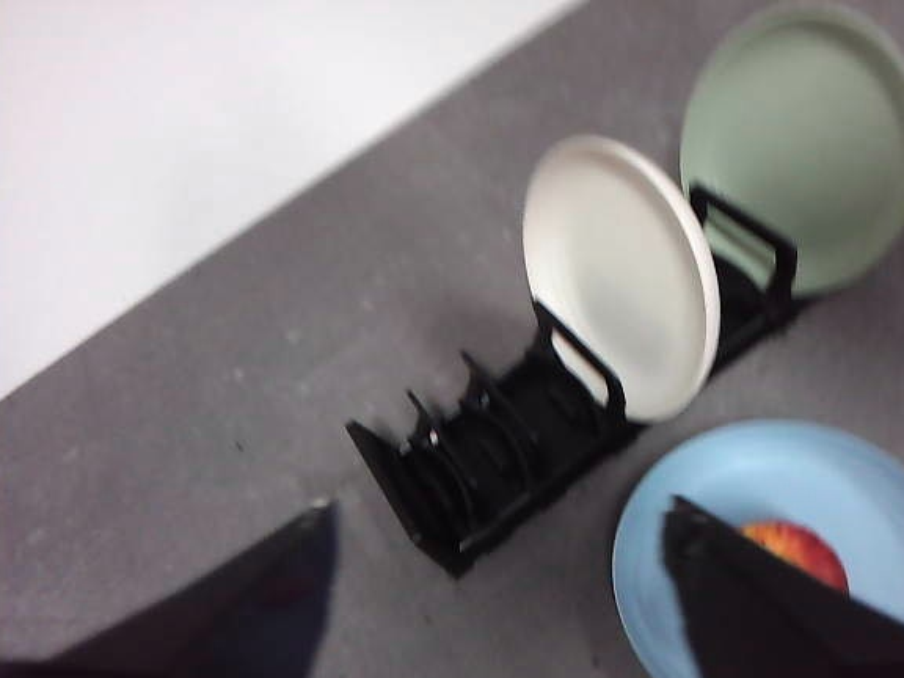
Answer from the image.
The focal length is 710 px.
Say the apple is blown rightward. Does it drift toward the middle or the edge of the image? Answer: the edge
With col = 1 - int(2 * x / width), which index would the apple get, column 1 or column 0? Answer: column 0
